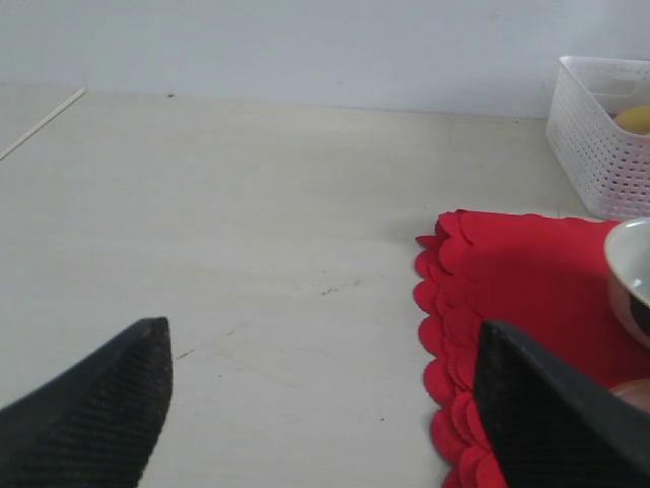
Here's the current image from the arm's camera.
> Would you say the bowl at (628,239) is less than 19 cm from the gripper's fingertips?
no
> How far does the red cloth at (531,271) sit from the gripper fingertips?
29.5 cm
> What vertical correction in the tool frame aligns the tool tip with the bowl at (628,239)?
down 5.9 cm
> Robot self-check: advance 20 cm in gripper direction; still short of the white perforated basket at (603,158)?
yes
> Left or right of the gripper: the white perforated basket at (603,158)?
right
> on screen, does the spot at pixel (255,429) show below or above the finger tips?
below
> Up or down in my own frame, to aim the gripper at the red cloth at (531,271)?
down
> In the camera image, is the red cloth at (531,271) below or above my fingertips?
above
